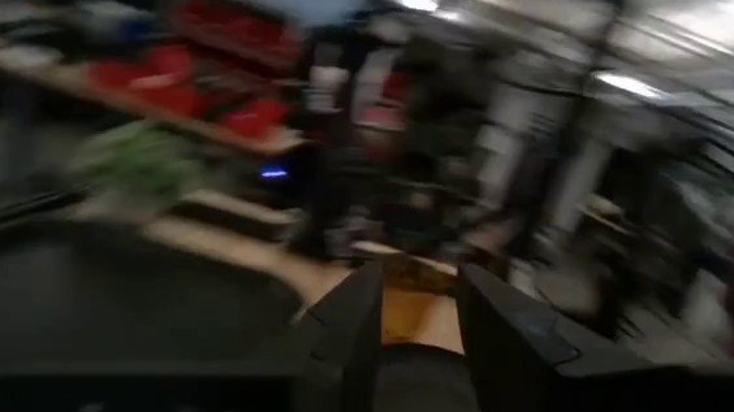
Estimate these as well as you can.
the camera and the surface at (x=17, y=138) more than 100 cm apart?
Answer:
yep
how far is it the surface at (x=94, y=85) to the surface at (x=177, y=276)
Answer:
roughly 217.9 cm
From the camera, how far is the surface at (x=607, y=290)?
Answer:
roughly 82.4 cm
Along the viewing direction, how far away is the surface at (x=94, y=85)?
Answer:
roughly 223.7 cm
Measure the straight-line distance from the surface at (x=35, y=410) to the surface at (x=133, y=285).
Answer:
roughly 51.8 cm
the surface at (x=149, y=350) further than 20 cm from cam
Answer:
yep
